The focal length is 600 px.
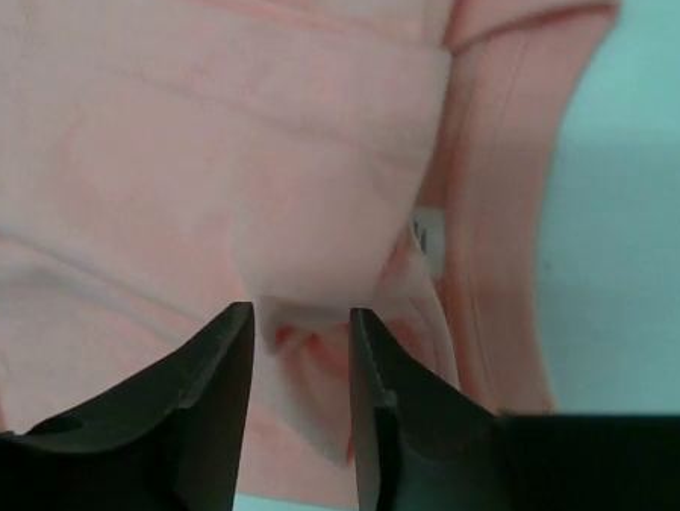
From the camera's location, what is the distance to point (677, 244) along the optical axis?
0.180 meters

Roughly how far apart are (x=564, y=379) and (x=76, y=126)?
0.185 m

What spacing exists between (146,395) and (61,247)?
137 mm

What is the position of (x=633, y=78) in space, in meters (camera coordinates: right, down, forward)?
(0.082, -0.049, 0.166)

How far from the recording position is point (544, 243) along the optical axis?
0.187 m

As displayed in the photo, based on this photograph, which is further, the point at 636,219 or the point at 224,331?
the point at 636,219

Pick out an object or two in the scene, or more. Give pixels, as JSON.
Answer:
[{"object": "pink cloth", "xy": [144, 112]}]

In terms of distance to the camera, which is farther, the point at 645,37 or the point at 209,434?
the point at 645,37

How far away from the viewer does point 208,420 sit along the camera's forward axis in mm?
94

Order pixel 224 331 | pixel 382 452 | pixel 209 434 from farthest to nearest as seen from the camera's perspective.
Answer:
pixel 224 331, pixel 209 434, pixel 382 452

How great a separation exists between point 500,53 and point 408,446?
0.138 meters

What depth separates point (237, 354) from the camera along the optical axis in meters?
0.125

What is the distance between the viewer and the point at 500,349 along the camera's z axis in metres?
0.202

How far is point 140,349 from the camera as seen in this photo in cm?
22.8

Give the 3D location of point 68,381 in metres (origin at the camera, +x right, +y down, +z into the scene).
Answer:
(-0.111, 0.052, 0.240)

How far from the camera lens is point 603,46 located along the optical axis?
16.4 cm

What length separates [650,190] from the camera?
17.6cm

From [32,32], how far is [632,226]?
0.200 meters
